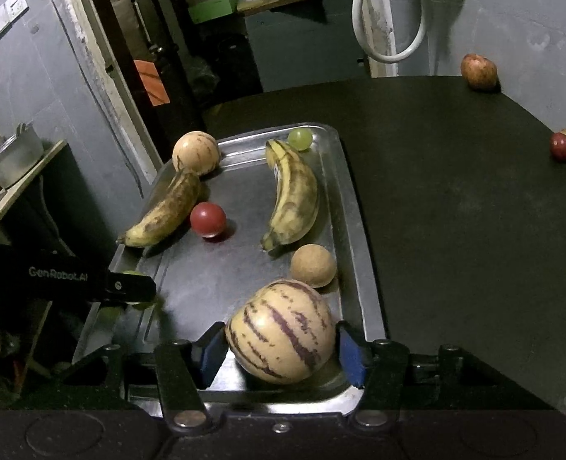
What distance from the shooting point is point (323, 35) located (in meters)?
0.963

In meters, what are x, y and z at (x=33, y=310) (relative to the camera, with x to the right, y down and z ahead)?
(-0.863, 0.255, 0.781)

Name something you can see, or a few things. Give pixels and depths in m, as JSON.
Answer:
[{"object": "striped melon", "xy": [281, 331], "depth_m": 0.109}, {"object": "metal tray", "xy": [355, 234], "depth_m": 0.204}]

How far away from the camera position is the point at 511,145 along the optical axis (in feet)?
0.894

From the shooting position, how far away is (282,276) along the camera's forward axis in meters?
0.211

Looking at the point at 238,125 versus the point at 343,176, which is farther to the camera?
the point at 238,125

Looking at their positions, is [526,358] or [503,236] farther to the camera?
[503,236]

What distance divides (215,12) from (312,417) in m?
2.025

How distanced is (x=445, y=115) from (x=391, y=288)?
0.280m

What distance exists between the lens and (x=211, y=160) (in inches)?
12.57

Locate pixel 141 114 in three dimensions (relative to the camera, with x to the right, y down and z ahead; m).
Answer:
(-0.439, -0.370, 0.849)

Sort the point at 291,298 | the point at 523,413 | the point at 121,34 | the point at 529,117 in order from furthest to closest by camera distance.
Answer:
1. the point at 121,34
2. the point at 529,117
3. the point at 291,298
4. the point at 523,413

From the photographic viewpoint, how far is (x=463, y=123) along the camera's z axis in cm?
31.9

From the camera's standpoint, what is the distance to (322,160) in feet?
0.997

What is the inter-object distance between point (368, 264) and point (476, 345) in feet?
0.273

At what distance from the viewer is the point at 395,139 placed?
12.37 inches

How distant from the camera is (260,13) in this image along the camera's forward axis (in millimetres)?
896

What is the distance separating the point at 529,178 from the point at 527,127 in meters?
0.136
